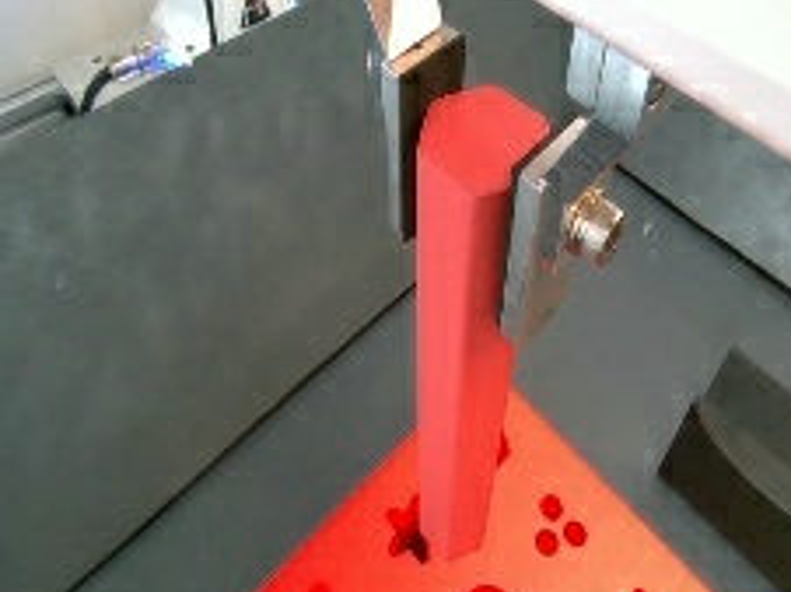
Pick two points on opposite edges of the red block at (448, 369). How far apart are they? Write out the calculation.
Real span ≈ 15.6 cm
Endpoints: (424, 533), (490, 90)
Apparent span = √((490 - 424)² + (533 - 90)²) = 448 px
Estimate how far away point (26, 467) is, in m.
0.36
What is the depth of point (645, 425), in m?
0.47
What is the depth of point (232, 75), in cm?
43.3
